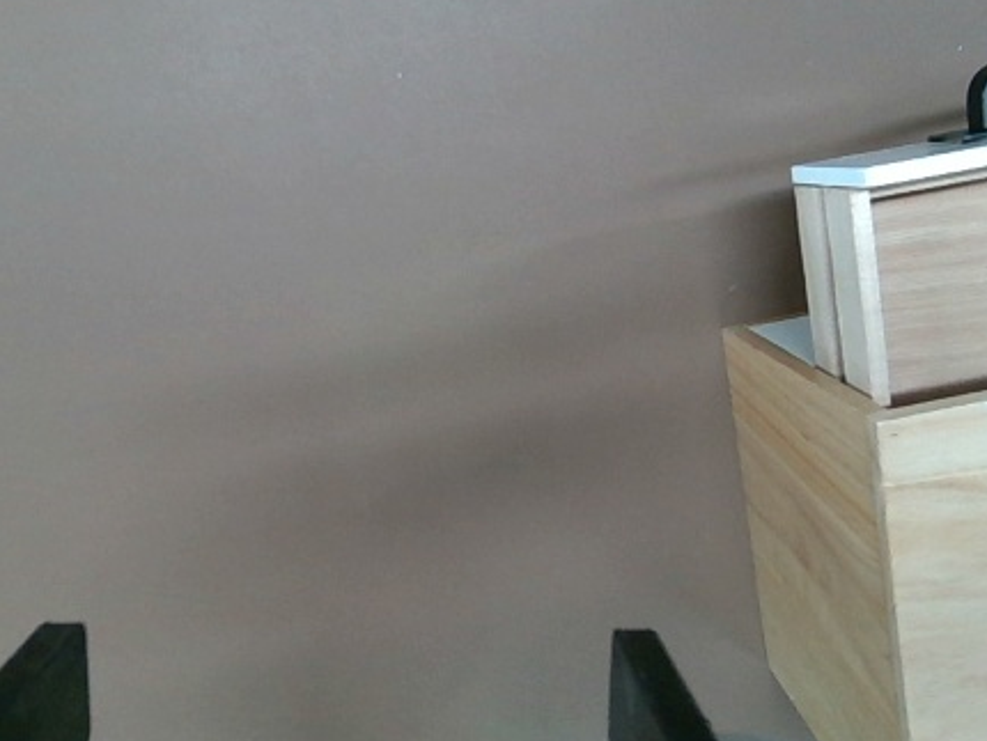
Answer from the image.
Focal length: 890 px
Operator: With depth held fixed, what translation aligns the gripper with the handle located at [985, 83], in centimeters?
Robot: 27.6 to the right; 14.5 up
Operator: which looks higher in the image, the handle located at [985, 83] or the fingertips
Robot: the handle located at [985, 83]
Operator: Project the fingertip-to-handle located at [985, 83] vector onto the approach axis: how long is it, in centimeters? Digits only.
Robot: 25.7
